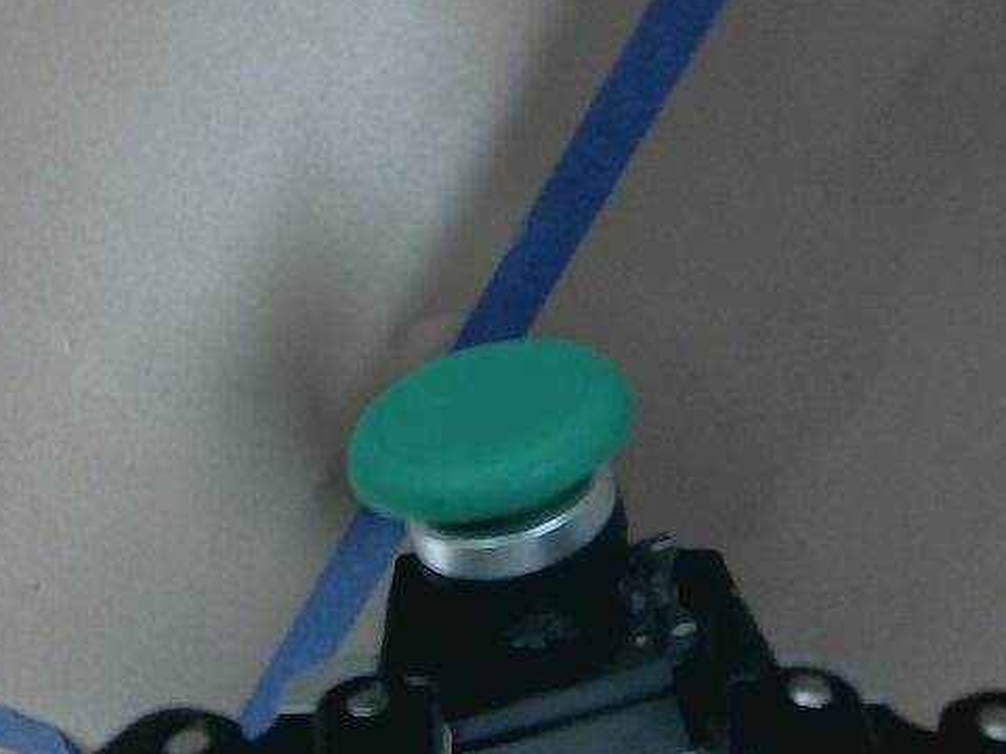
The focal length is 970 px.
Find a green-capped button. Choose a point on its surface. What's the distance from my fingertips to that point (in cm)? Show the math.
Where the fingertips would meet: pixel (556, 611), depth ~ 16.0 cm
Green-capped button: pixel (490, 431), depth ~ 13.1 cm
Forward = object depth - fingertip depth = 13.1 - 16.0 = -2.9 cm
Right of the fingertips ~ -1.1 cm
Down from the fingertips ~ -3.5 cm
Total distance = sqrt(forward**2 + right**2 + down**2) = sqrt((-2.9)**2 + (-1.1)**2 + (-3.5)**2) = 4.7 cm
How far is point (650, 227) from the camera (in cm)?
15.9
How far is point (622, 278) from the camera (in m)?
0.16
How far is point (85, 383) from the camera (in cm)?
16.8
